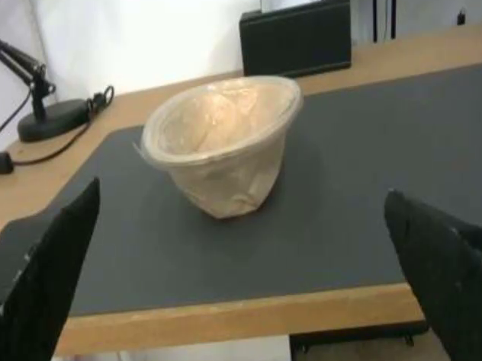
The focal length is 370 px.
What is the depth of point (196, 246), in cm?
33.3
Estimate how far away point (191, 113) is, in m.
0.417
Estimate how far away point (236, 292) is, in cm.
27.9
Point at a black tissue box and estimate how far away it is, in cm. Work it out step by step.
Position in the image: (300, 40)
Endpoints: (241, 46), (350, 30)
Apparent span = √((350 - 241)² + (46 - 30)²) = 110 px
True span ≈ 19.5 cm
Distance = focal length · true span / apparent span = 370 · 19.5 / 110 = 65.6 cm
